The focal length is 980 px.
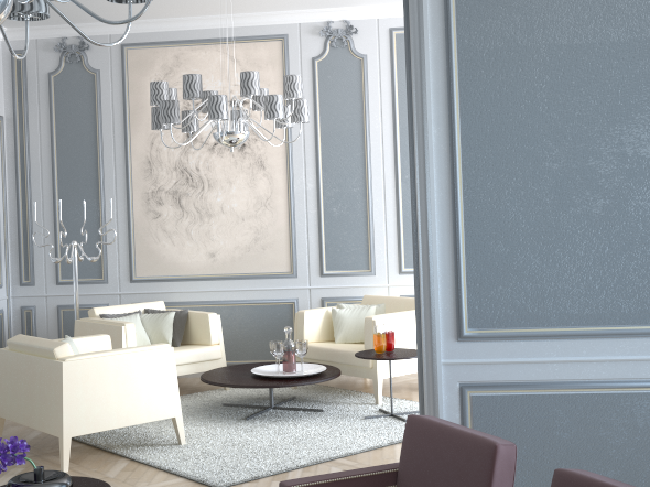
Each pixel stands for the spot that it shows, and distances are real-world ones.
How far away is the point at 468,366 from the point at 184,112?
10.6ft

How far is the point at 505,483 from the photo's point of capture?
262 centimetres

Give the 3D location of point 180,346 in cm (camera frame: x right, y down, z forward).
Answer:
(-102, 72, 685)

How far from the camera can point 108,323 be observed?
21.3 feet

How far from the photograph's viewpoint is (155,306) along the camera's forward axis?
7112 mm

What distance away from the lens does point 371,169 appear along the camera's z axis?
7.34m

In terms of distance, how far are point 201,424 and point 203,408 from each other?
476 millimetres

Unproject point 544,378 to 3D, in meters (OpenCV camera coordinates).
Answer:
(0.81, 0.50, 3.71)

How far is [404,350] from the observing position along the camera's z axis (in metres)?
5.92

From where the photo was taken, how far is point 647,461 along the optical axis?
3698mm

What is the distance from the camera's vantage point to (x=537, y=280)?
3694mm

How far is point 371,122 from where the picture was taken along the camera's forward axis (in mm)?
7327

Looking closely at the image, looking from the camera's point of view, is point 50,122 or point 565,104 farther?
point 50,122

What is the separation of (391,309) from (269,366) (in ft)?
3.46

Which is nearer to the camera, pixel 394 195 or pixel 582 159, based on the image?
pixel 582 159

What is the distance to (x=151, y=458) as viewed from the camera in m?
4.99

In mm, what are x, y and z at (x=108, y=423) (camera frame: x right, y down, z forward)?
(-1110, 922, 4983)

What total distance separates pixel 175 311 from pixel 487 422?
3648 mm

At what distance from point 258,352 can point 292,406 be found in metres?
1.25

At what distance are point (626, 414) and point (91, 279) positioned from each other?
4.79m

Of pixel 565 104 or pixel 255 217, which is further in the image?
pixel 255 217
